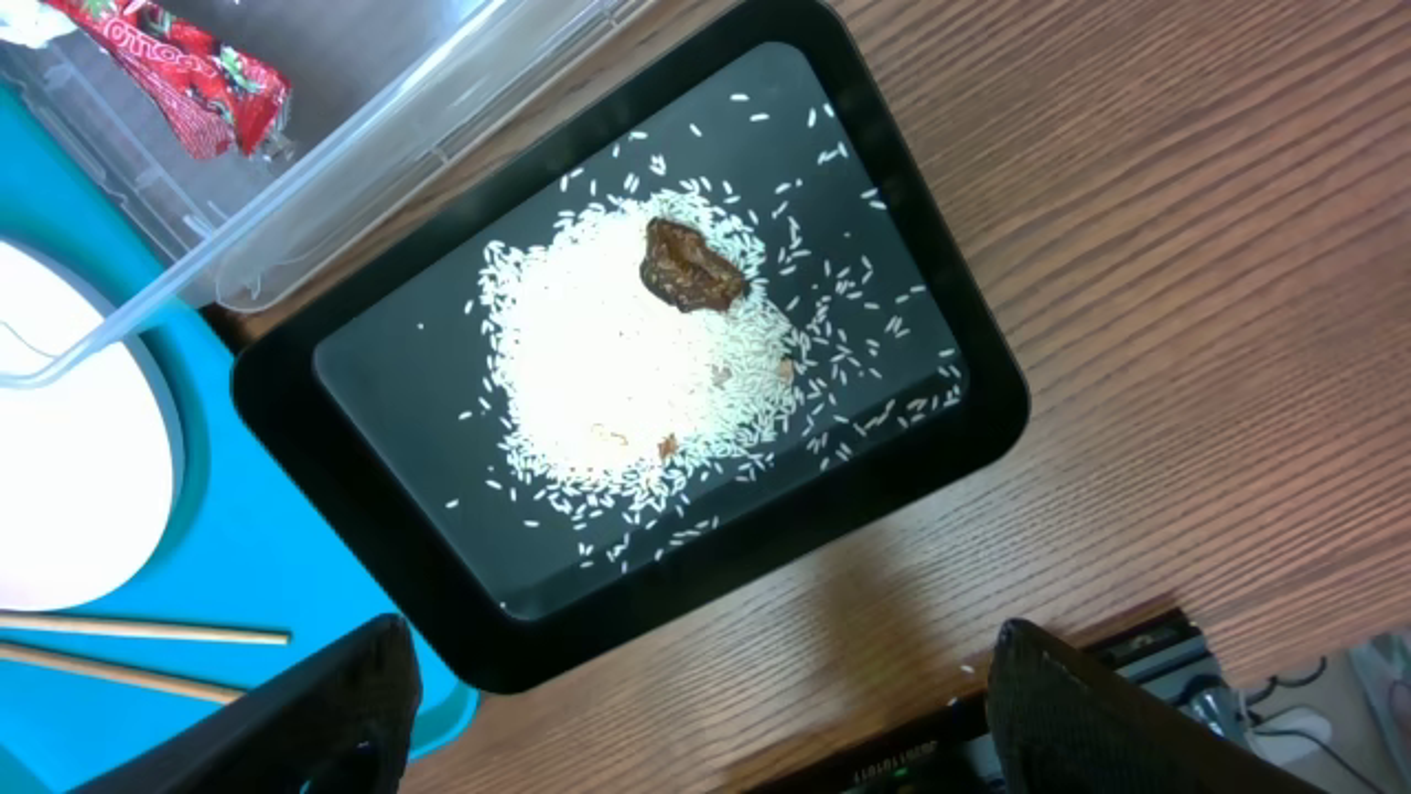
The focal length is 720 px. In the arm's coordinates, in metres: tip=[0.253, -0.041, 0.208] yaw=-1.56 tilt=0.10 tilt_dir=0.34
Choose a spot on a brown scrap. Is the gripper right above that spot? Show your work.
Brown scrap: pixel (693, 276)
Where the gripper would land: (719, 312)
Error right in the image ~ -0.010 m
Error up in the image ~ 0.015 m
Image right, in the arm's axes = (cos(yaw), sin(yaw)) = (cos(-1.56), sin(-1.56)) = (0.011, -1.000)
Image up, in the arm's axes = (-sin(yaw), cos(yaw)) = (1.000, 0.011)
Move = error right * image right + error up * image up = -0.010 * (0.011, -1.000) + 0.015 * (1.000, 0.011) = (0.015, 0.010) m
Goal = tip + move = (0.253, -0.041) + (0.015, 0.010) = (0.268, -0.031) m
Distance to move = sqrt(0.015**2 + 0.010**2) = 0.018 m
Lined up (within 0.02 m)? 0.018 < 0.02, so yes
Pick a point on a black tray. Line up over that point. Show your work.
Black tray: pixel (345, 448)
Where the gripper would land: (719, 312)
Error right in the image ~ -0.168 m
Error up in the image ~ -0.064 m
Image right, in the arm's axes = (cos(yaw), sin(yaw)) = (cos(-1.56), sin(-1.56)) = (0.011, -1.000)
Image up, in the arm's axes = (-sin(yaw), cos(yaw)) = (1.000, 0.011)
Move = error right * image right + error up * image up = -0.168 * (0.011, -1.000) + (-0.064) * (1.000, 0.011) = (-0.066, 0.167) m
Goal = tip + move = (0.253, -0.041) + (-0.066, 0.167) = (0.187, 0.126) m
Distance to move = sqrt((-0.066)**2 + 0.167**2) = 0.180 m
Already lined up (within 0.02 m)? 0.180 >= 0.02, so no
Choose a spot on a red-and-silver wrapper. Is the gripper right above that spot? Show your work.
Red-and-silver wrapper: pixel (217, 91)
Where the gripper would land: (719, 312)
Error right in the image ~ -0.167 m
Error up in the image ~ 0.082 m
Image right, in the arm's axes = (cos(yaw), sin(yaw)) = (cos(-1.56), sin(-1.56)) = (0.011, -1.000)
Image up, in the arm's axes = (-sin(yaw), cos(yaw)) = (1.000, 0.011)
Move = error right * image right + error up * image up = -0.167 * (0.011, -1.000) + 0.082 * (1.000, 0.011) = (0.080, 0.168) m
Goal = tip + move = (0.253, -0.041) + (0.080, 0.168) = (0.333, 0.127) m
Distance to move = sqrt(0.080**2 + 0.168**2) = 0.186 m
Lined up (within 0.02 m)? 0.186 >= 0.02, so no
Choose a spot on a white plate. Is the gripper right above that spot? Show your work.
White plate: pixel (91, 470)
Where the gripper would land: (719, 312)
Error right in the image ~ -0.297 m
Error up in the image ~ -0.081 m
Image right, in the arm's axes = (cos(yaw), sin(yaw)) = (cos(-1.56), sin(-1.56)) = (0.011, -1.000)
Image up, in the arm's axes = (-sin(yaw), cos(yaw)) = (1.000, 0.011)
Move = error right * image right + error up * image up = -0.297 * (0.011, -1.000) + (-0.081) * (1.000, 0.011) = (-0.084, 0.296) m
Goal = tip + move = (0.253, -0.041) + (-0.084, 0.296) = (0.169, 0.255) m
Distance to move = sqrt((-0.084)**2 + 0.296**2) = 0.308 m
Lined up (within 0.02 m)? 0.308 >= 0.02, so no
